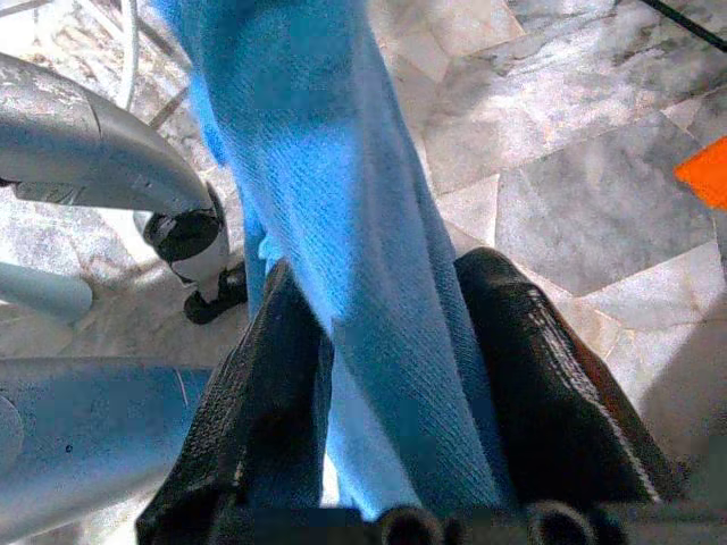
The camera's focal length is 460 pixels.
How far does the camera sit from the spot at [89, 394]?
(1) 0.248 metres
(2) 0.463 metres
(1)
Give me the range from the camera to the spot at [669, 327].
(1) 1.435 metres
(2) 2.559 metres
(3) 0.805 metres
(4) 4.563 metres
(3)
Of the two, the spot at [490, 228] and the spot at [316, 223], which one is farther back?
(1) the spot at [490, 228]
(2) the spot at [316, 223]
(1)
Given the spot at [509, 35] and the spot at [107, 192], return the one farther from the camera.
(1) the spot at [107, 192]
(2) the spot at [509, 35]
(2)
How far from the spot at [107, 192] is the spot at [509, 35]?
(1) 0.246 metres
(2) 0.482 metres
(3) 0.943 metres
(3)
